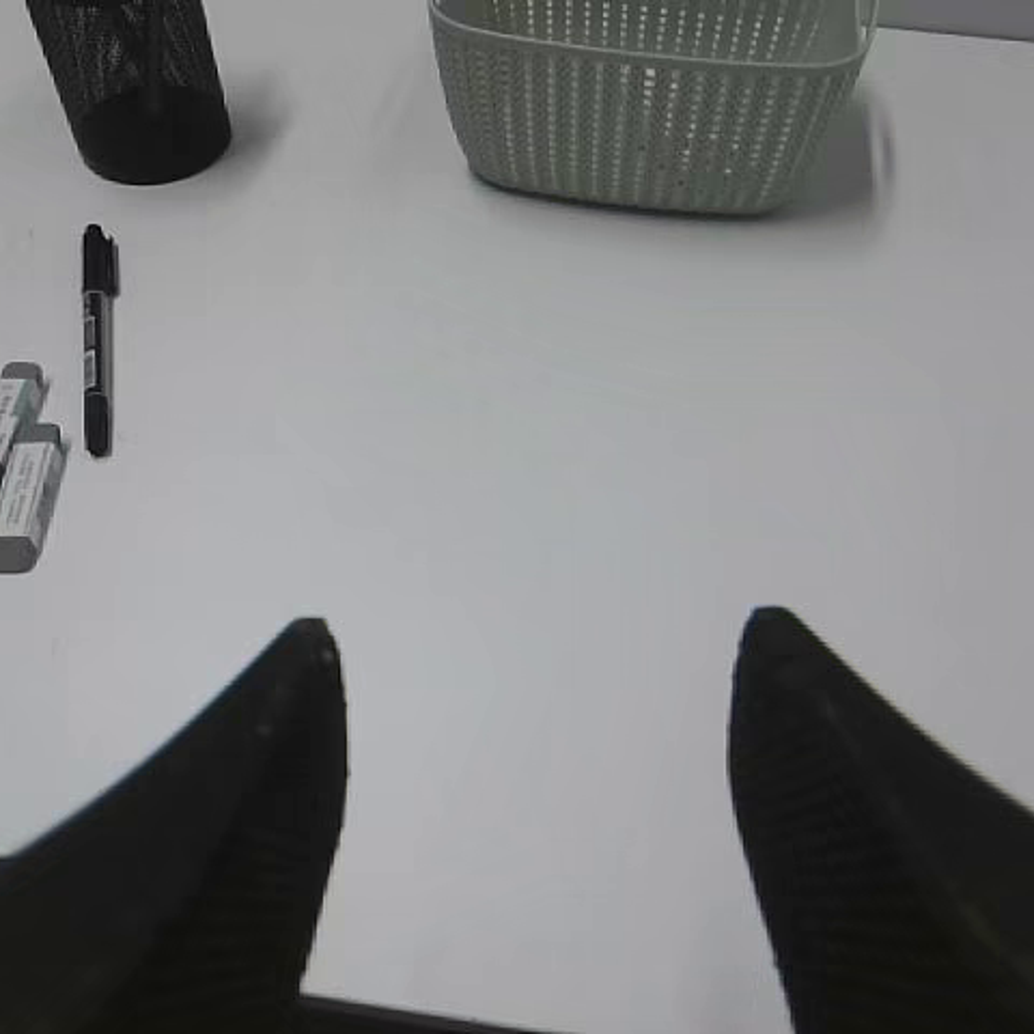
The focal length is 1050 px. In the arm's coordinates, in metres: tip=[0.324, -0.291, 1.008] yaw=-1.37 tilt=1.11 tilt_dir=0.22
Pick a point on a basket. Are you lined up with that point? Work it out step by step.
Basket: pixel (647, 95)
Spot straight below the gripper: below the image
Offset right in the image ~ 0.048 m
Offset up in the image ~ 0.378 m
Image right, in the arm's axes = (cos(yaw), sin(yaw)) = (cos(-1.37), sin(-1.37)) = (0.199, -0.980)
Image up, in the arm's axes = (-sin(yaw), cos(yaw)) = (0.980, 0.199)
Move = offset right * image right + offset up * image up = 0.048 * (0.199, -0.980) + 0.378 * (0.980, 0.199) = (0.380, 0.028) m
Goal = tip + move = (0.324, -0.291) + (0.380, 0.028) = (0.704, -0.263) m
Distance to move = sqrt(0.380**2 + 0.028**2) = 0.381 m
Lined up (within 0.02 m)? 0.381 >= 0.02, so no
